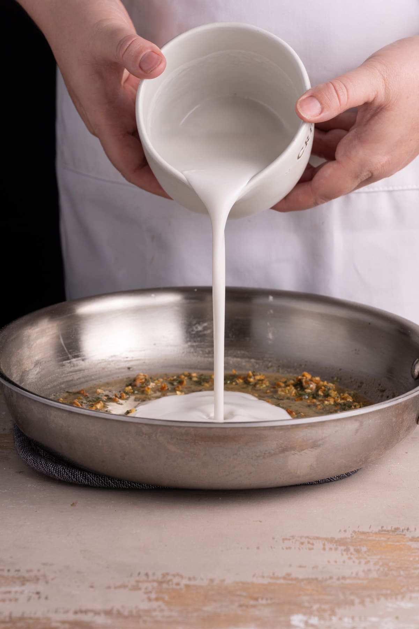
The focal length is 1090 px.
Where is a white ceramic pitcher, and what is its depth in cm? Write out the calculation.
Location: (230, 77)
Edge pixels: (203, 26), (265, 207)
Span in the image = √((265 − 203)² + (207 − 26)²) = 191 px
True span ≈ 12.5 cm
Distance = focal length × true span / span in the image = 1090 × 12.5 / 191 = 71.3 cm
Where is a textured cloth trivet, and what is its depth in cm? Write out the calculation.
Location: (86, 477)
Edge pixels: (18, 454), (355, 471)
Span in the image = √((355 − 18)² + (471 − 454)²) = 337 px
True span ≈ 19.8 cm
Distance = focal length × true span / span in the image = 1090 × 19.8 / 337 = 64.0 cm
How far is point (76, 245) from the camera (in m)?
0.94
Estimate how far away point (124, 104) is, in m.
0.77
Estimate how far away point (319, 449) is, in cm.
60.3
